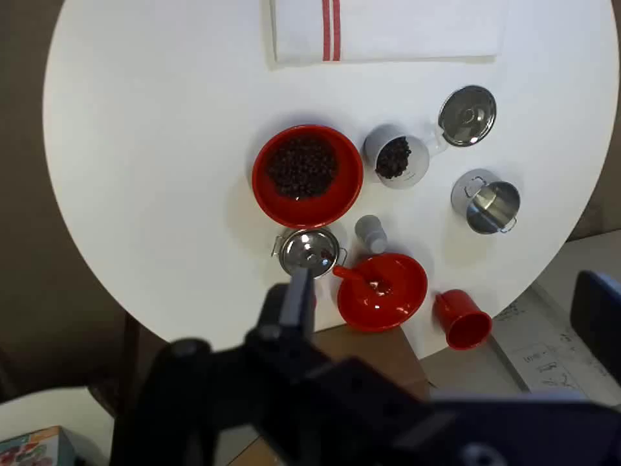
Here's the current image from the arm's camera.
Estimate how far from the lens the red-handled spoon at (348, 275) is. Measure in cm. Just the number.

76.8

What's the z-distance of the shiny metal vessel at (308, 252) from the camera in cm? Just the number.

75.7

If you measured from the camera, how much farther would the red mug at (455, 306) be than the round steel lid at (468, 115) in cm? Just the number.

11.9

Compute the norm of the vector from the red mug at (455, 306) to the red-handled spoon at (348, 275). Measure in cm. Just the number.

22.1

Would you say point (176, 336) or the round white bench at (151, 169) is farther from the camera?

point (176, 336)

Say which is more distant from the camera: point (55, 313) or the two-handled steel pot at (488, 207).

point (55, 313)

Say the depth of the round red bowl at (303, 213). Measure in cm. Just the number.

72.6

